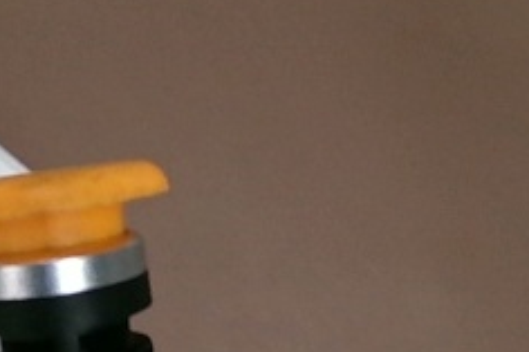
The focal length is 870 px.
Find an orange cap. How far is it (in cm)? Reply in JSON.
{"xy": [54, 211], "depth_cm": 13.4}
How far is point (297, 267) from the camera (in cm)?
51.6
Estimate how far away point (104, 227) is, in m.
0.139
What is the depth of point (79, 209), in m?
0.136
